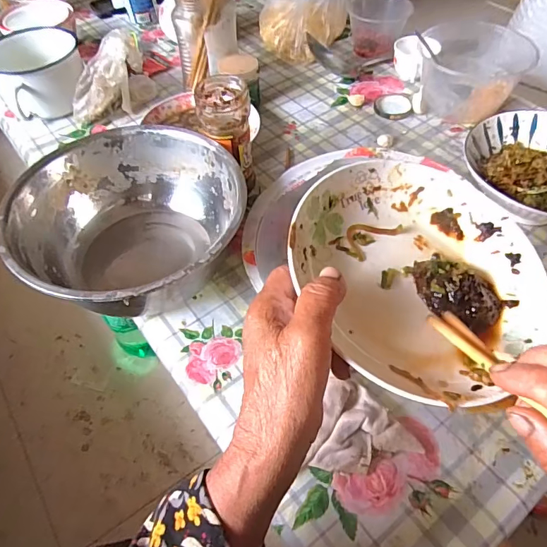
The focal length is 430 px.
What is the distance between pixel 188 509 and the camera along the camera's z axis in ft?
0.74

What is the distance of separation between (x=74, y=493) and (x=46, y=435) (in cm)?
12.5

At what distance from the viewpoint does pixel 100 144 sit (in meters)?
0.52

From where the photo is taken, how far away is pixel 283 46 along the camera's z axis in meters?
0.80

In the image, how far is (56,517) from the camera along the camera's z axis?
71.7 centimetres

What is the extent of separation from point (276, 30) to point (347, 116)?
25.6 cm

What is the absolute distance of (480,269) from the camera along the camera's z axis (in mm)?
320

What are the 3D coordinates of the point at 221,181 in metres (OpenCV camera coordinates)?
(-0.061, -0.108, 0.510)

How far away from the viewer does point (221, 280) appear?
50.6 cm

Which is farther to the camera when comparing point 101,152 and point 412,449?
point 101,152

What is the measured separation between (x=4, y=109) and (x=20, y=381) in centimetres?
51.8

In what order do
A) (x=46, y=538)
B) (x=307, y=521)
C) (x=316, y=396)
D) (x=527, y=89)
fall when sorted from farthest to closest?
(x=527, y=89) > (x=46, y=538) > (x=307, y=521) > (x=316, y=396)

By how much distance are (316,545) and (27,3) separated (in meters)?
1.03

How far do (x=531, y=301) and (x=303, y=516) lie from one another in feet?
0.79

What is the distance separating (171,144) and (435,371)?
40.5 cm

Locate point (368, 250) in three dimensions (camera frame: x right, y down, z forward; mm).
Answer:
(67, -16, 308)

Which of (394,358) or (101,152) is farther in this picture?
(101,152)

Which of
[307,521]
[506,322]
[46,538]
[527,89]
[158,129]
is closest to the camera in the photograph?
[506,322]

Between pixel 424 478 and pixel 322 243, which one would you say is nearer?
pixel 322 243

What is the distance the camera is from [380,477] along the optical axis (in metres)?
0.37

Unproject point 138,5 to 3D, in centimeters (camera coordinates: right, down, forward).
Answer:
(-27.0, -53.6, 87.9)

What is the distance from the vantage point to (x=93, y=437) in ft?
2.63

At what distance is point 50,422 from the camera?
81.8 centimetres
